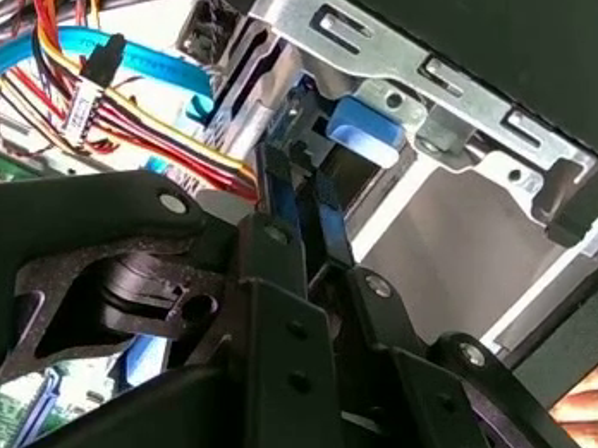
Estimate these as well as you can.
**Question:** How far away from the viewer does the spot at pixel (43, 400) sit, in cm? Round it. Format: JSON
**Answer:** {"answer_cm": 37}

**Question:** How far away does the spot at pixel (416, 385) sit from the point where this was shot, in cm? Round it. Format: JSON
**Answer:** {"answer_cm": 10}

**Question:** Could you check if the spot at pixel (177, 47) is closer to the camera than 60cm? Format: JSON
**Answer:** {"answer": true}

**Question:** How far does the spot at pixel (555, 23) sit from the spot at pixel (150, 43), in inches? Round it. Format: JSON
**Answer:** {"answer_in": 8}

